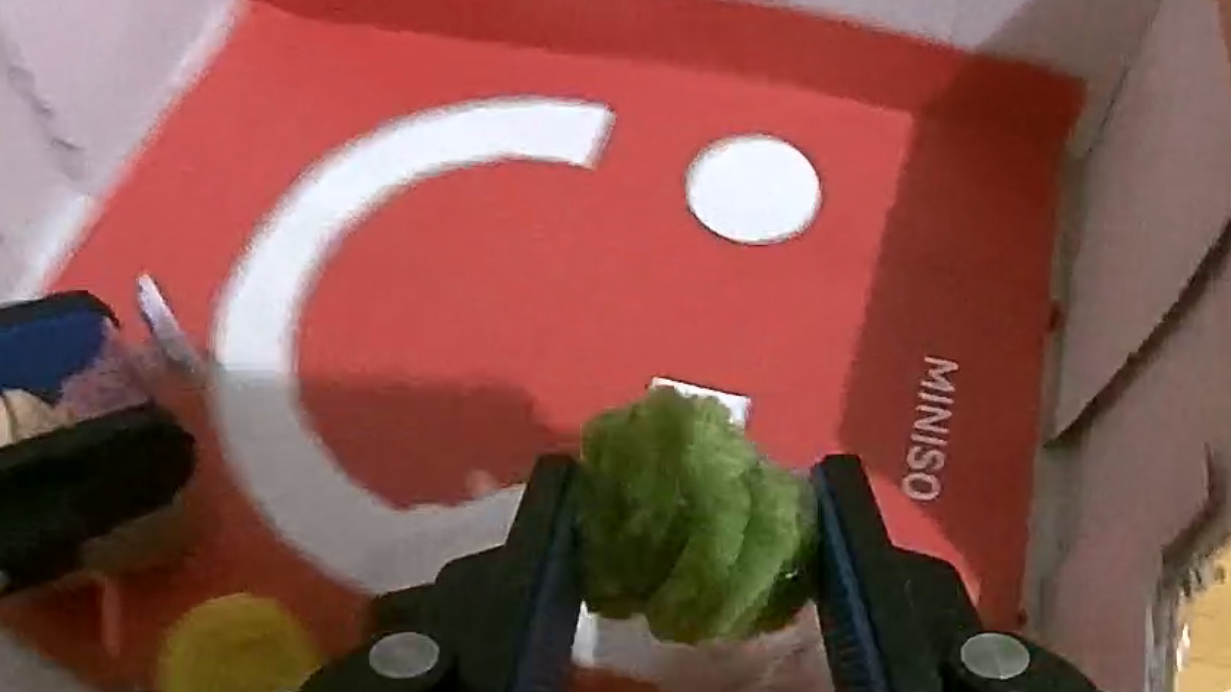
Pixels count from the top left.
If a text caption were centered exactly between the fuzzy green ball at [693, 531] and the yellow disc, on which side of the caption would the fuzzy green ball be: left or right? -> right
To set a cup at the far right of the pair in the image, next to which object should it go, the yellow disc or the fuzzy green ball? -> the fuzzy green ball
